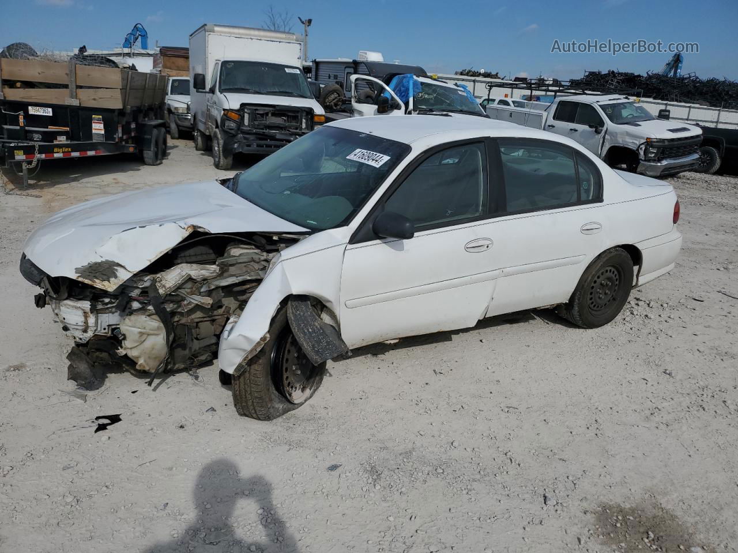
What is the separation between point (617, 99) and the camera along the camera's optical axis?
1393 centimetres

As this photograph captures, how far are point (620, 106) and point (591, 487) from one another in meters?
12.8

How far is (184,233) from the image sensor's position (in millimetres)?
3307

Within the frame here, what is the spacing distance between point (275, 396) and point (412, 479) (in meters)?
0.95

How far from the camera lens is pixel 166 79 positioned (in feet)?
51.6

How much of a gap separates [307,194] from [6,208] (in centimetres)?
618

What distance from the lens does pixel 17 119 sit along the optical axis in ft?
29.9

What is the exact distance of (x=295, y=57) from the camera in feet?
46.6

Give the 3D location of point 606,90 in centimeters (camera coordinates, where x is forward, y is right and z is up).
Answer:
(2144, 890, 696)

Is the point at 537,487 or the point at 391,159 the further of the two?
the point at 391,159

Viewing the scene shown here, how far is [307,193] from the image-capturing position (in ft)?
13.2

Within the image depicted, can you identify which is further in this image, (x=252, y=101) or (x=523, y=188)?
(x=252, y=101)

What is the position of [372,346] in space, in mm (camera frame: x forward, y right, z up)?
(4465, 29, -546)

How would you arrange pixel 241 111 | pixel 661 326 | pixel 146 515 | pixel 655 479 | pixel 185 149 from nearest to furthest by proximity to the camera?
1. pixel 146 515
2. pixel 655 479
3. pixel 661 326
4. pixel 241 111
5. pixel 185 149

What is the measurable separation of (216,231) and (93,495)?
1517 millimetres

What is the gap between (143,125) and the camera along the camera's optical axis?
39.5ft

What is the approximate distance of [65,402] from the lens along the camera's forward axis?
11.5 ft

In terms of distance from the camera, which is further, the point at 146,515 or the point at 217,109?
the point at 217,109

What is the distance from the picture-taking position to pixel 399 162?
373 centimetres

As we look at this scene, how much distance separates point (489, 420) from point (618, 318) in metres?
2.38

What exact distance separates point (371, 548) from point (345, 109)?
44.6 feet

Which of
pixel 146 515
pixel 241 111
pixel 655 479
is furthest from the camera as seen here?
pixel 241 111

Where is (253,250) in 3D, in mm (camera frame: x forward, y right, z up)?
(3561, -719, 160)
